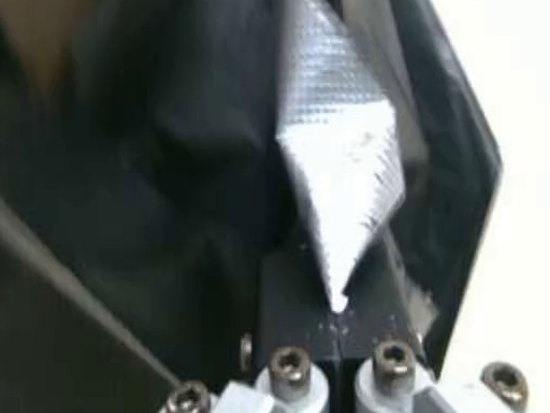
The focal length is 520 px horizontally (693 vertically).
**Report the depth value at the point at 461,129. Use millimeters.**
about 254 mm

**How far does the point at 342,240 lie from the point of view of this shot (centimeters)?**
about 11.1 cm

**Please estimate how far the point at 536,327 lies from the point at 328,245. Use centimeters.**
about 19.2 cm

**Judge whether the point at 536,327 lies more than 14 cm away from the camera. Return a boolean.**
true

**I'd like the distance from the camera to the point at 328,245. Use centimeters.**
about 11.0 cm

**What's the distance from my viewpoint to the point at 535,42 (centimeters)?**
about 25.9 cm

